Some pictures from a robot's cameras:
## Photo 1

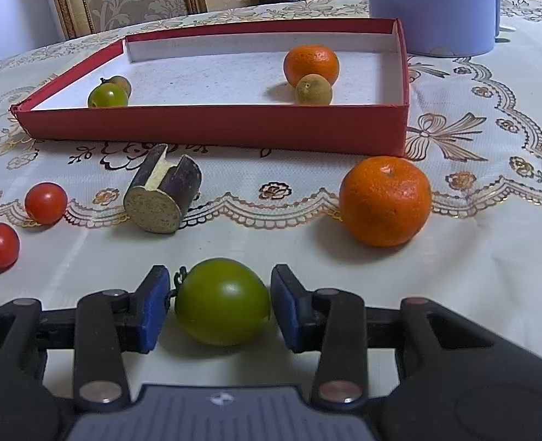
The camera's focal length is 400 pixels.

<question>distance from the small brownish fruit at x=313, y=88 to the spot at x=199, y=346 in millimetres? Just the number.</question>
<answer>193</answer>
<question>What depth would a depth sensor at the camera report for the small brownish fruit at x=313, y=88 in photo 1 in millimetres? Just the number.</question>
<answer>274</answer>
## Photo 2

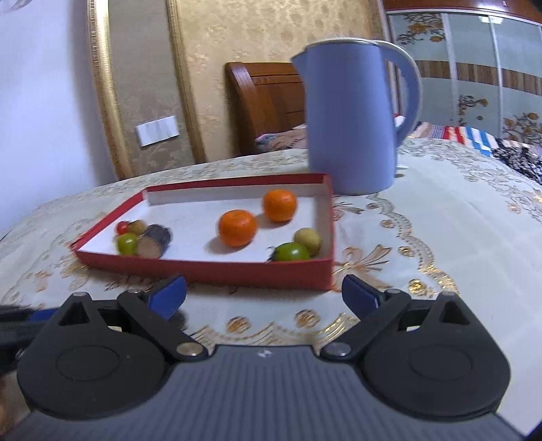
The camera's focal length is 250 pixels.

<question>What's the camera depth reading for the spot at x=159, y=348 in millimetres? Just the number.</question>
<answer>58</answer>
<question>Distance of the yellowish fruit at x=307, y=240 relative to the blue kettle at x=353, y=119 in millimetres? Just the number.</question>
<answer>201</answer>
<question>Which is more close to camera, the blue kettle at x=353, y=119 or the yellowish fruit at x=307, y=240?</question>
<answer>yellowish fruit</answer>
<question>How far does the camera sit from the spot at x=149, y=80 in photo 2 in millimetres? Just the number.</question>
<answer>868</answer>
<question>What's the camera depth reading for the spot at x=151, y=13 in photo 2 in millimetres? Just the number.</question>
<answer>757</answer>
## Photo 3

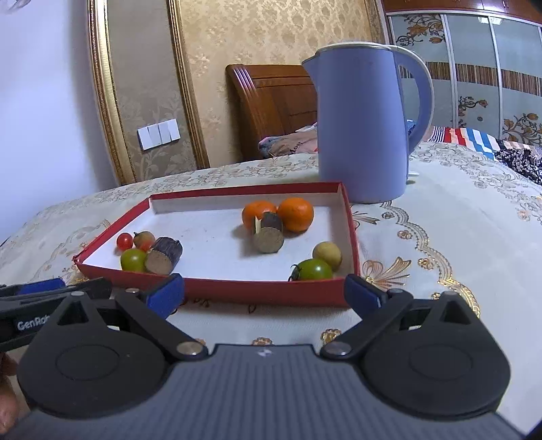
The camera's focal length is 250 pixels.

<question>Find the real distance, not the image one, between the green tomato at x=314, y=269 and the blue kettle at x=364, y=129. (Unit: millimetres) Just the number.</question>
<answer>225</answer>
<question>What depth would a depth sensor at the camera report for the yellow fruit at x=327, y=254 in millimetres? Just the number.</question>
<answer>226</answer>
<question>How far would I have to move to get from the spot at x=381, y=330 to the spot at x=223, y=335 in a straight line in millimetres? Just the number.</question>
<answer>156</answer>
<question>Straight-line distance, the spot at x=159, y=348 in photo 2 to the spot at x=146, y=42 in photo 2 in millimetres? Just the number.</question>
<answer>1163</answer>
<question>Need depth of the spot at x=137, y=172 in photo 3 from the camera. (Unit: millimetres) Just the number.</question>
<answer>925</answer>
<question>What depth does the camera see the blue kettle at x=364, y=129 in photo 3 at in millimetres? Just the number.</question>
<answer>317</answer>
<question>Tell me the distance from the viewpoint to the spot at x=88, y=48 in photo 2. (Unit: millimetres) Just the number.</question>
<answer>650</answer>
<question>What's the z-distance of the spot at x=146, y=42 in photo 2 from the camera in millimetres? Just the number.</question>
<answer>801</answer>
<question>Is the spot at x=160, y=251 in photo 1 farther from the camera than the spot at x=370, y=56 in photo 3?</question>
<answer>No.</answer>
